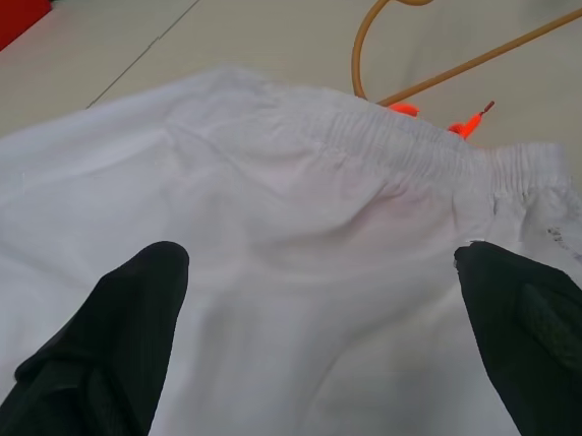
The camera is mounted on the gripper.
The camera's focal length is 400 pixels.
Which object, the surface at 389,267 or the puffy stretchy waistband at 400,149, has more distance to the camera?
the puffy stretchy waistband at 400,149
Which object, the surface at 352,374 or the surface at 176,189, has more distance to the camera?
the surface at 176,189
Which object, the surface at 148,37 or the surface at 88,266, has more distance to the camera?
the surface at 148,37
Which object, the surface at 349,176 or the surface at 152,114, has more distance to the camera?
the surface at 152,114
Report the point-to-point distance between the surface at 88,266 and the puffy stretchy waistband at 400,149. No need to be exact.
0.19 m
I need the actual distance from the surface at 152,114 to the surface at 176,189, not the on-screen one. No need to be exact.
0.08 m
Distance from the surface at 352,374 to the surface at 148,37? No need to be exact.
0.37 m
